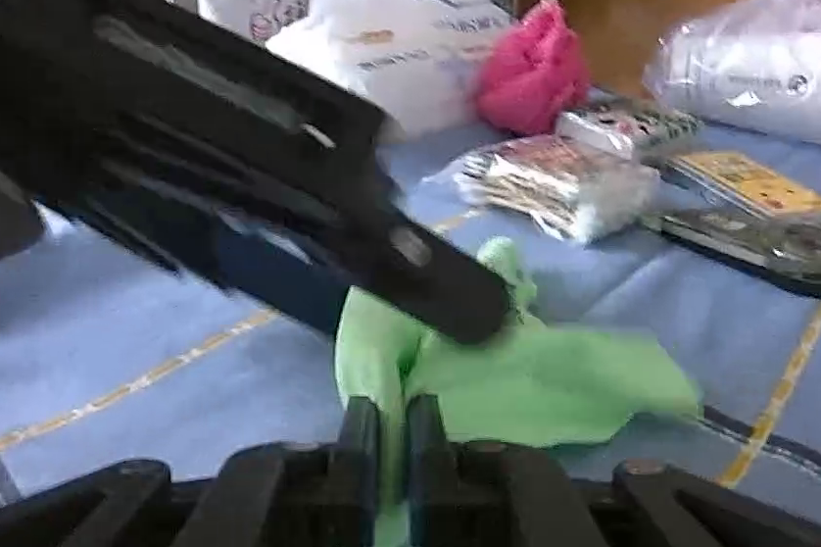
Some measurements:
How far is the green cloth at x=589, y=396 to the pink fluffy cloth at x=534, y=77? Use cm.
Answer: Approx. 23 cm
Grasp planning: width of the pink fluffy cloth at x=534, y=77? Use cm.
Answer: Approx. 7 cm
